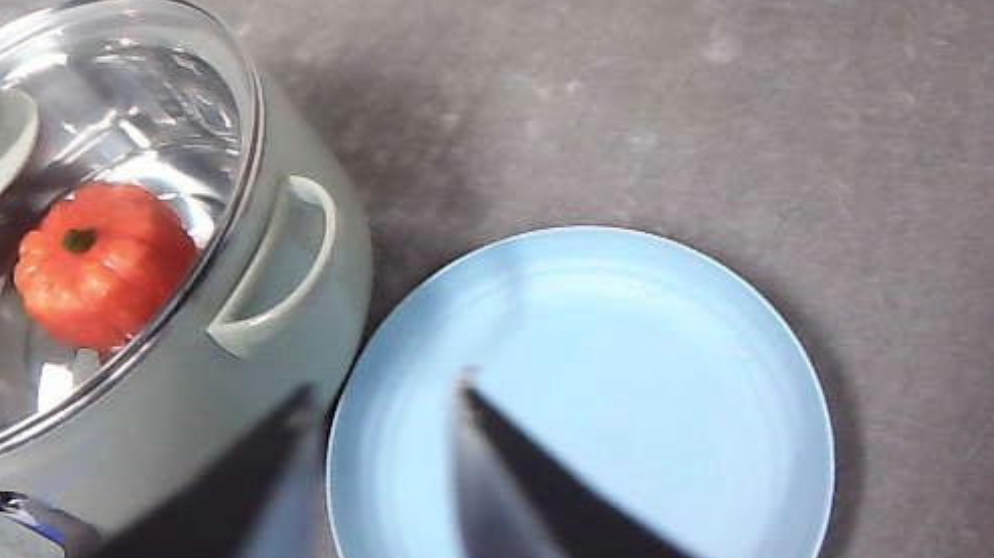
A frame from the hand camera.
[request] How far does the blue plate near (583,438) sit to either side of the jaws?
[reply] 0.083 m to the right
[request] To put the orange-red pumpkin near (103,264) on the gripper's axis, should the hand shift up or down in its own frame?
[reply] down
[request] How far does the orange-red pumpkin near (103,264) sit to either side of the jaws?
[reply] 0.123 m to the left
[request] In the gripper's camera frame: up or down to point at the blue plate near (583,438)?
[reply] down
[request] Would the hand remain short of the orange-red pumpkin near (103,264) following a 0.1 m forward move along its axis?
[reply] yep
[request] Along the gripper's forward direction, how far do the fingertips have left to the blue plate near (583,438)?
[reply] roughly 0.209 m
